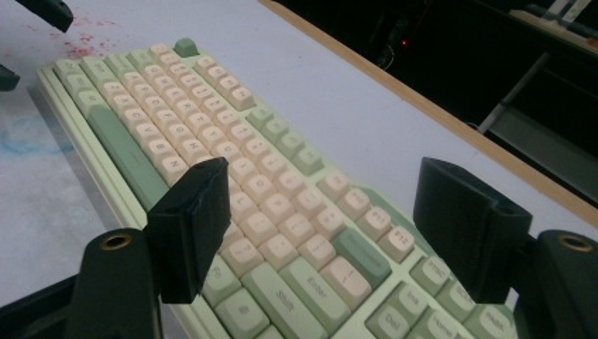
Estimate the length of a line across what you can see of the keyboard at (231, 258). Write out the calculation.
True size ≈ 13.9 cm
Edges: (181, 319), (319, 151)
Apparent size = √((319 − 181)² + (319 − 151)²) = 217 px
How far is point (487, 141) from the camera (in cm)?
43.5
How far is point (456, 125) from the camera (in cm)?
44.3
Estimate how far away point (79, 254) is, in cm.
17.2
